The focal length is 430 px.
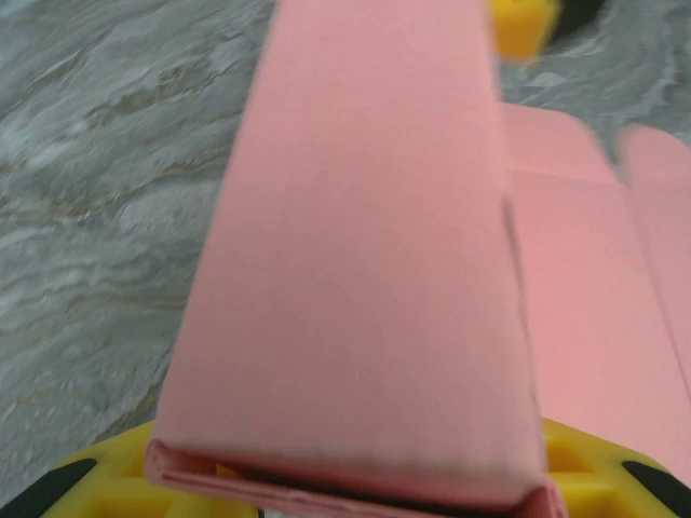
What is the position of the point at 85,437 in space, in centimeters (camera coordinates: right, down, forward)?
(-14.3, 9.6, 22.5)

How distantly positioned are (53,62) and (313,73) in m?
0.428

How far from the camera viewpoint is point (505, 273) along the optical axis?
0.067m

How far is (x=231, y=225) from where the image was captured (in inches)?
2.87

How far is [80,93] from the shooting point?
36.8 centimetres

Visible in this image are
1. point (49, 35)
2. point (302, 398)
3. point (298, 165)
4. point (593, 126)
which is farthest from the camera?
point (49, 35)

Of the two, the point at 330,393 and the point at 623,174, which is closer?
the point at 330,393

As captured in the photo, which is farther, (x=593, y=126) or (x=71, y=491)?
(x=593, y=126)

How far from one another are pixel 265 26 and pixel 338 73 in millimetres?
388

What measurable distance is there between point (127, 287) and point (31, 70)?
0.268m

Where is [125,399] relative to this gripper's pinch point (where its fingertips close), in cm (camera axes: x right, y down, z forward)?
(-12.8, 4.4, 14.3)

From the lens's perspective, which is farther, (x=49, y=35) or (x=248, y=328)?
(x=49, y=35)

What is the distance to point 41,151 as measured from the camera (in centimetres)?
33.3

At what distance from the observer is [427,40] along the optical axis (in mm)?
97

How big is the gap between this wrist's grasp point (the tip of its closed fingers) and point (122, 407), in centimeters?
19.6

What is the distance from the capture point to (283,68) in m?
0.092

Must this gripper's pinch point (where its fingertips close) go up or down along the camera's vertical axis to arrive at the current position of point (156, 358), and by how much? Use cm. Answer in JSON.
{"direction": "down", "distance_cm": 2.3}

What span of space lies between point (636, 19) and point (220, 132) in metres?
0.420

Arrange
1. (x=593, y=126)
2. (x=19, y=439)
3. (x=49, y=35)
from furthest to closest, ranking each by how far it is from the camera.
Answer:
1. (x=49, y=35)
2. (x=593, y=126)
3. (x=19, y=439)

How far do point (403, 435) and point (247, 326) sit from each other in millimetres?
28

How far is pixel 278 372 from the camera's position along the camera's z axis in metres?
0.060

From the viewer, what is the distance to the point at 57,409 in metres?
0.233

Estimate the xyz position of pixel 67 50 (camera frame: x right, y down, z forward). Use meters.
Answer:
(-0.271, -0.200, 0.400)

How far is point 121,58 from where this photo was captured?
39.3 cm

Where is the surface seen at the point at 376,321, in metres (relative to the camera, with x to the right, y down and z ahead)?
(0.004, 0.009, 0.064)

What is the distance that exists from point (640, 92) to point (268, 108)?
0.402 metres

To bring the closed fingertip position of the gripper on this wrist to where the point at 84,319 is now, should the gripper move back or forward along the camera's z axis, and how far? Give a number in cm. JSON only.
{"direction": "forward", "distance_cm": 16.7}
